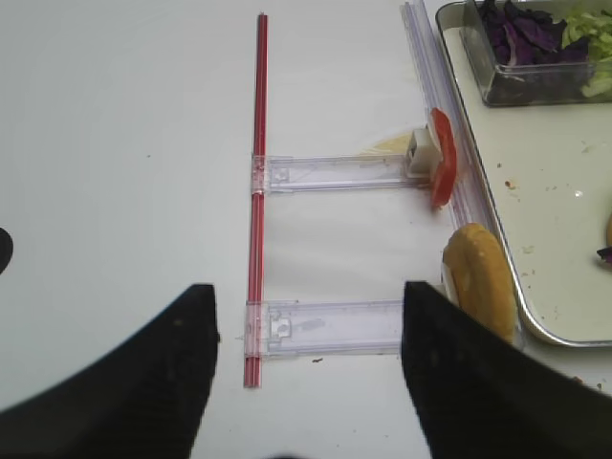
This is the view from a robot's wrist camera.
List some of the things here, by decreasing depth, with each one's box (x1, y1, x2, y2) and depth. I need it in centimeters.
1. purple cabbage: [478, 0, 588, 66]; 45.7 cm
2. clear plastic container: [462, 0, 612, 106]; 42.6 cm
3. metal tray: [436, 3, 612, 347]; 40.1 cm
4. red tomato slice: [431, 108, 457, 208]; 34.6 cm
5. red rod: [244, 13, 268, 388]; 31.9 cm

